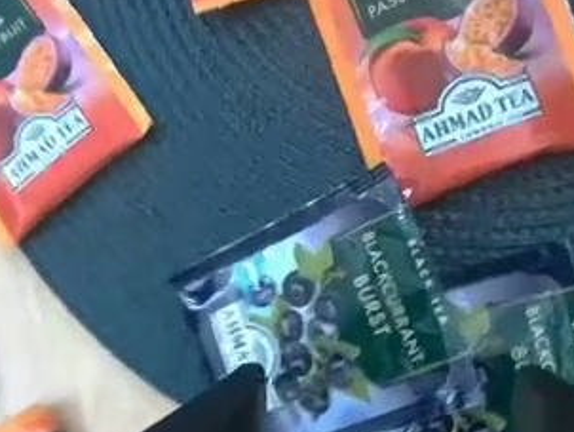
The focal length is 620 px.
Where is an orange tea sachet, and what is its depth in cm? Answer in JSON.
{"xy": [451, 37], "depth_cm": 16.9}
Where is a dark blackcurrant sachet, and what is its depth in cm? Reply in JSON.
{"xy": [312, 299], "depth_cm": 17.4}
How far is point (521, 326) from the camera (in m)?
0.163
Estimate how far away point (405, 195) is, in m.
0.170
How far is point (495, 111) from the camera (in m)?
0.165
